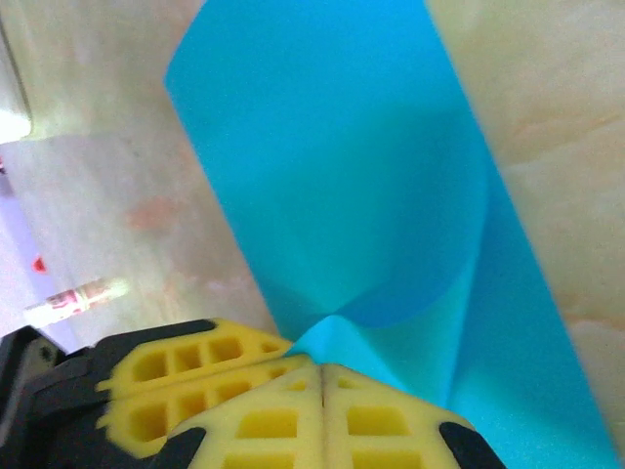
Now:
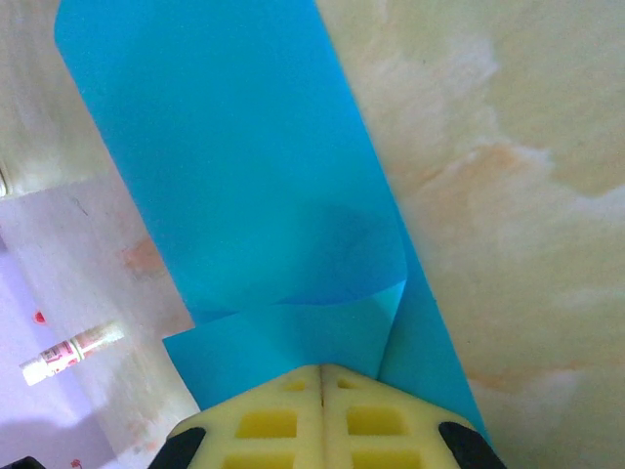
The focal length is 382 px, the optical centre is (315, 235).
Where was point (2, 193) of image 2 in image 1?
[26, 132]
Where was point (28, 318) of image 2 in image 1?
[26, 263]
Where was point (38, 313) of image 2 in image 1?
[38, 260]
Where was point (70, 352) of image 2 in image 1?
[76, 301]
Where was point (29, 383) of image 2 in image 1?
[34, 326]
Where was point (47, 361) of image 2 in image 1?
[53, 306]
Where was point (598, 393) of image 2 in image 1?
out of view
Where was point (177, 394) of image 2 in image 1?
hidden
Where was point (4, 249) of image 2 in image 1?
[7, 191]
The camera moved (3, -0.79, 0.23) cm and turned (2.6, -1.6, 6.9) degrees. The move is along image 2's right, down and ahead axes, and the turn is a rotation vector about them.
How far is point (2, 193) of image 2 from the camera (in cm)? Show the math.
In image 1: (26, 132)
Lens distortion: small
Without the rotation = (26, 132) rotated by (-2.6, 1.6, -6.9) degrees = (36, 186)
Parallax in x = 36 − 2 = 34 px
Pixels from centre = 36 − 315 = -279 px
Depth = (focal length × move right − pixels from centre × move ahead) ÷ parallax = (382 × 3 − (-279) × 0.23) ÷ 34 = (1146 − (-64.17)) ÷ 34 = 1210.17 ÷ 34 = 35.6 cm
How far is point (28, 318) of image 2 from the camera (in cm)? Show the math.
In image 1: (26, 263)
Lens distortion: small
Without the rotation = (26, 263) rotated by (-2.6, 1.6, -6.9) degrees = (47, 313)
Parallax in x = 47 − 28 = 19 px
Pixels from centre = 47 − 315 = -268 px
Depth = (focal length × move right − pixels from centre × move ahead) ÷ parallax = (382 × 3 − (-268) × 0.23) ÷ 19 = (1146 − (-61.64)) ÷ 19 = 1207.64 ÷ 19 = 63.6 cm
